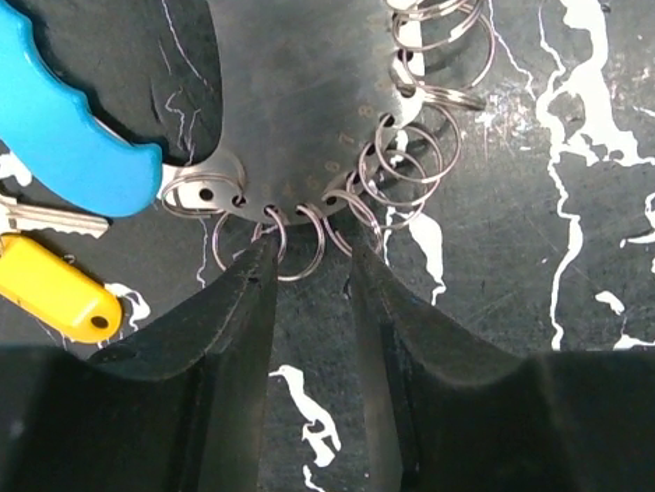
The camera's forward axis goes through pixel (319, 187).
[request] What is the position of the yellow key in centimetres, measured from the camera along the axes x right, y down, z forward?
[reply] [-9.4, 2.6, 17.1]
